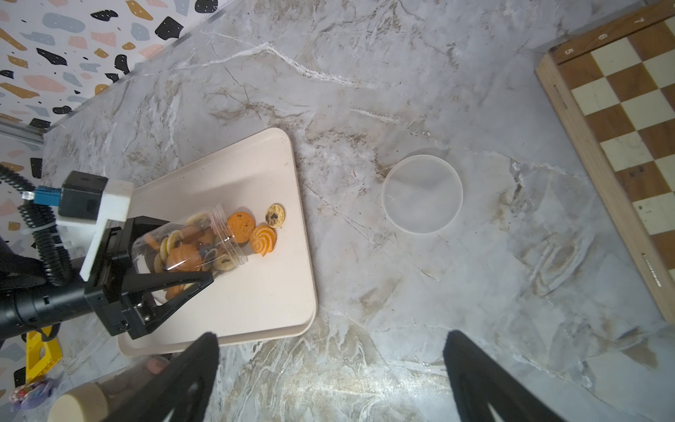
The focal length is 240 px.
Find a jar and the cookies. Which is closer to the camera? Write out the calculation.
Jar: at (219, 222), depth ≈ 28.1 cm
Cookies: at (263, 239), depth ≈ 32.0 cm
Compare the depths: 28.1 < 32.0
Closer to the camera: jar
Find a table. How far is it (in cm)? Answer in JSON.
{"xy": [402, 91], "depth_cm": 29.8}
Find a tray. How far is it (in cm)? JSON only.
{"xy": [237, 175], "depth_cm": 36.8}
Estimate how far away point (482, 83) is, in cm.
26.6
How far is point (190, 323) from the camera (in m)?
0.36
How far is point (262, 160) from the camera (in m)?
0.35
